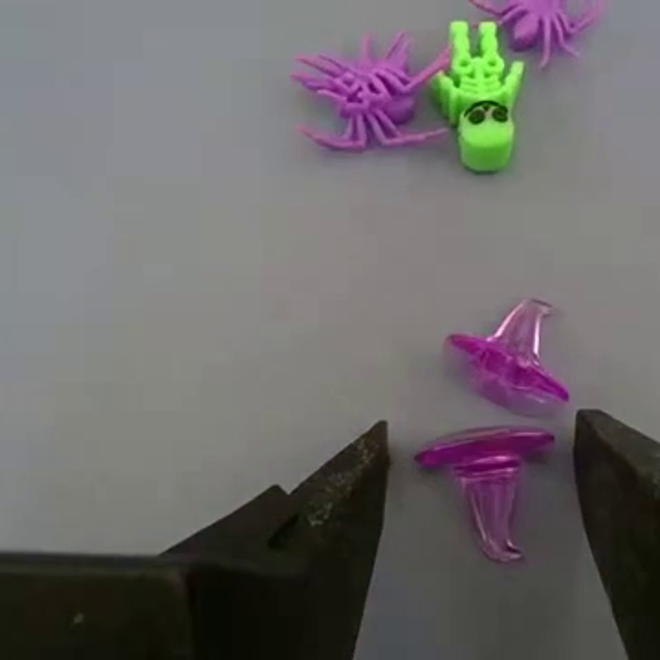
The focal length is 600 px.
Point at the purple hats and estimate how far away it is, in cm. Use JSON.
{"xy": [508, 358], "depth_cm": 11.3}
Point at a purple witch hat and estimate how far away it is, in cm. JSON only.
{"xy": [490, 481], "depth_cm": 10.6}
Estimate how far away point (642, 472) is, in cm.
7.9
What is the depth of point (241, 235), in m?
0.122
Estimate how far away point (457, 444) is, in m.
0.107
